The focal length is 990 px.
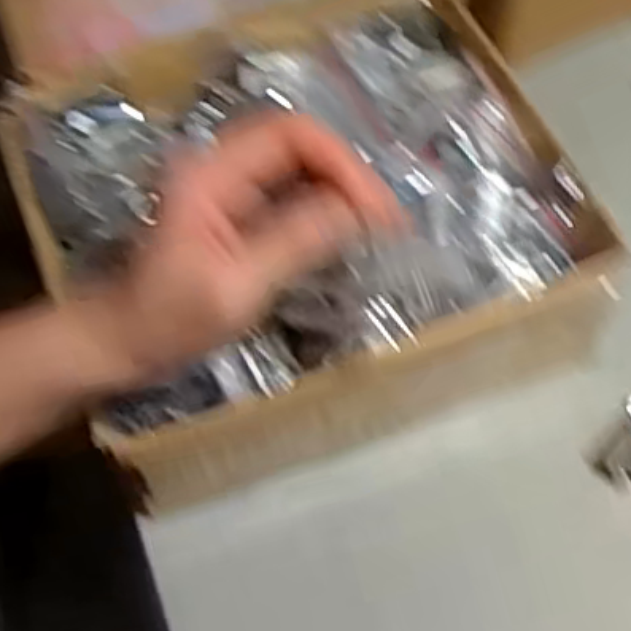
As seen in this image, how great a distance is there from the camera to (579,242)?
1.884 feet

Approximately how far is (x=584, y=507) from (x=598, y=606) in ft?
0.192

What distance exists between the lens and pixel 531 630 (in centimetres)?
59.7

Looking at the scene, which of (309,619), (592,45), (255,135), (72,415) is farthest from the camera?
(592,45)

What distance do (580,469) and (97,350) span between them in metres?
0.331

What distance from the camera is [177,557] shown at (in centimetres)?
60.4

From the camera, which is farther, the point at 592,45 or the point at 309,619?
the point at 592,45

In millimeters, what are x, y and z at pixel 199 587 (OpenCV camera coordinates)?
(-69, 163, 601)

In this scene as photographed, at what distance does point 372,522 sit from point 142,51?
0.347m

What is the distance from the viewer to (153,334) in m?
0.413

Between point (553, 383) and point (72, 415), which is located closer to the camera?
point (72, 415)

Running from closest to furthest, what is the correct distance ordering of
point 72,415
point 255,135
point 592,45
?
1. point 255,135
2. point 72,415
3. point 592,45

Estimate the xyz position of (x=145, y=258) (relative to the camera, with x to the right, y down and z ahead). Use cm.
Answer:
(-6.9, -2.3, 40.5)

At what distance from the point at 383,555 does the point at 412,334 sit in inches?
6.31

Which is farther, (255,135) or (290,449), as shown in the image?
(290,449)

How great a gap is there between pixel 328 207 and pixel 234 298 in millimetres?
53

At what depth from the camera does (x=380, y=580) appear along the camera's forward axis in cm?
61.4

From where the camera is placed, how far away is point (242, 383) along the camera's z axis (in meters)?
0.549

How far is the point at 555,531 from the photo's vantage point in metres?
0.610

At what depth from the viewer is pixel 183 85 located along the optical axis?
0.679 meters

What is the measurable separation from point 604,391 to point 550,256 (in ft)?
0.344

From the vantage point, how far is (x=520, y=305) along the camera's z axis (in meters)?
0.545

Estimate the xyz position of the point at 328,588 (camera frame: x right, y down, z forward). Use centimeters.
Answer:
(0.8, 16.8, 61.2)
